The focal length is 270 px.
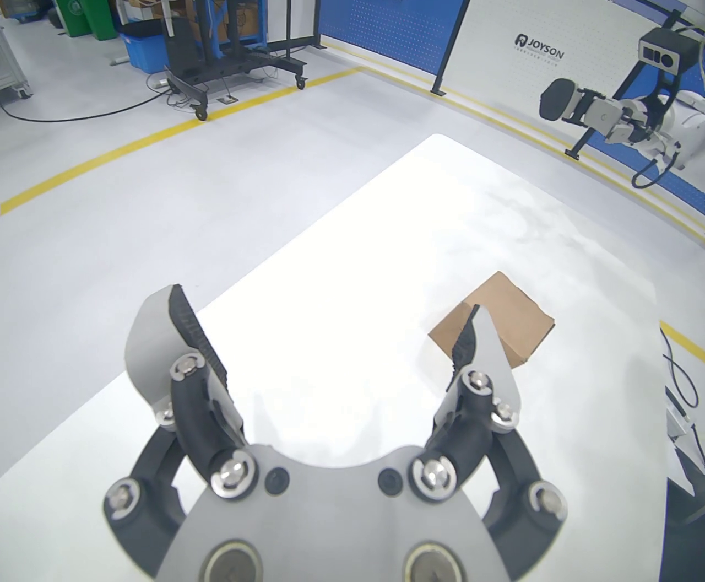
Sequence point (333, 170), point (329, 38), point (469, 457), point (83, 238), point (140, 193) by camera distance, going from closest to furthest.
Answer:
point (469, 457), point (83, 238), point (140, 193), point (333, 170), point (329, 38)

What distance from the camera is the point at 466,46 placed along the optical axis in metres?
2.23

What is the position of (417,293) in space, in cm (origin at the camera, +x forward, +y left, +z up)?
(36.6, -11.1, 0.3)

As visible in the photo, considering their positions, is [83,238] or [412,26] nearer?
[83,238]

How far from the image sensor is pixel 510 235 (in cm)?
48.6

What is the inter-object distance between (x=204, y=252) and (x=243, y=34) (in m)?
2.38

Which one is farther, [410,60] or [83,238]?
[410,60]

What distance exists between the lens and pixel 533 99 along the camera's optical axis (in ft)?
7.25

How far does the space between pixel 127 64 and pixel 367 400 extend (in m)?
3.36

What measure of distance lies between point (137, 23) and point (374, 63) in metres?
2.21

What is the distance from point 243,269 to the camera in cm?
108.0

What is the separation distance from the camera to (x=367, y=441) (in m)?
0.24

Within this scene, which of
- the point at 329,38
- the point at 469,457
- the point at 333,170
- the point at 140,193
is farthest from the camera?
the point at 329,38

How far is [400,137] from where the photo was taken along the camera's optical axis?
1.91m

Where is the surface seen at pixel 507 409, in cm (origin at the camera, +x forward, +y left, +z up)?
(7.7, -5.1, -3.4)

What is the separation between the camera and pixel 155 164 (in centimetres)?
136.9

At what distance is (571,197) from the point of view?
6.112ft

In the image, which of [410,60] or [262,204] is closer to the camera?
[262,204]

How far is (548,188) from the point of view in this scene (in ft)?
6.12

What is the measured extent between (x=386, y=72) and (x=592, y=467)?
3.56 meters

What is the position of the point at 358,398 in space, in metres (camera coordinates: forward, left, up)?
(0.266, -0.021, -0.104)

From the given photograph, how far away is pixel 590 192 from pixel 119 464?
2.97 meters

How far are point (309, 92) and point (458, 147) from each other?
6.740ft
